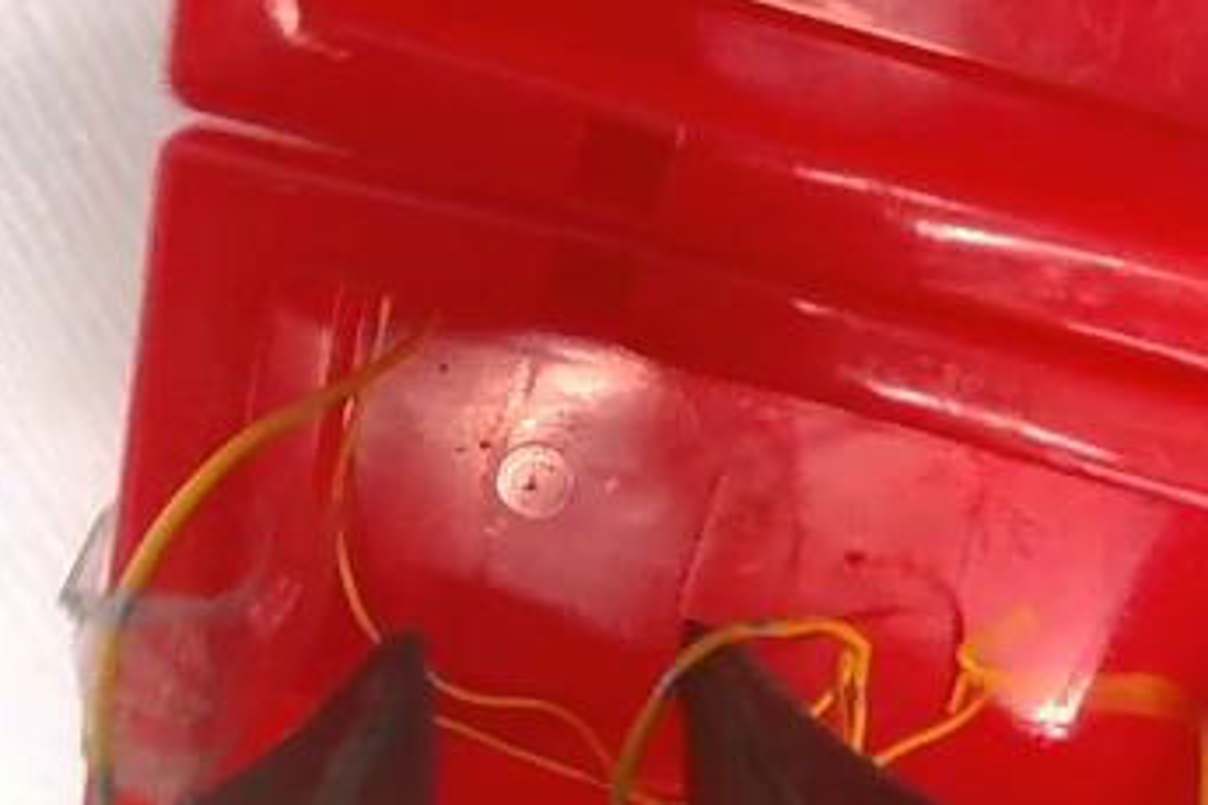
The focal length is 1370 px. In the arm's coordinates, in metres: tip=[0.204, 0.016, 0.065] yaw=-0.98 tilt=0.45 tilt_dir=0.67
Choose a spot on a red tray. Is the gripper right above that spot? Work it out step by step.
Red tray: pixel (1174, 19)
Going straight down, the gripper lands at: (574, 461)
Offset right in the picture: about 0.075 m
Offset up in the picture: about 0.060 m
Picture right, in the arm's axes = (cos(yaw), sin(yaw)) = (cos(-0.98), sin(-0.98)) = (0.557, -0.830)
Picture up, in the arm's axes = (-sin(yaw), cos(yaw)) = (0.830, 0.557)
Move = offset right * picture right + offset up * picture up = 0.075 * (0.557, -0.830) + 0.060 * (0.830, 0.557) = (0.092, -0.029) m
Goal = tip + move = (0.204, 0.016) + (0.092, -0.029) = (0.296, -0.013) m
Length of the move = sqrt(0.092^2 + (-0.029)^2) = 0.096 m
Lined up (within 0.02 m)? 0.096 >= 0.02, so no
